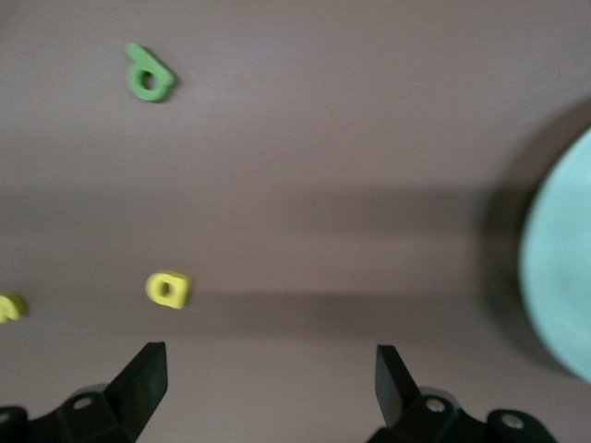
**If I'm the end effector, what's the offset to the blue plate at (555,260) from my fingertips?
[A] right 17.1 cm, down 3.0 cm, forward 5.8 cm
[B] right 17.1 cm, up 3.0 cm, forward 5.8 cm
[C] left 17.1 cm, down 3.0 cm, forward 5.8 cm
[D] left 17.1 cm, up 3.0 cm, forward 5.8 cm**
[B] right 17.1 cm, up 3.0 cm, forward 5.8 cm

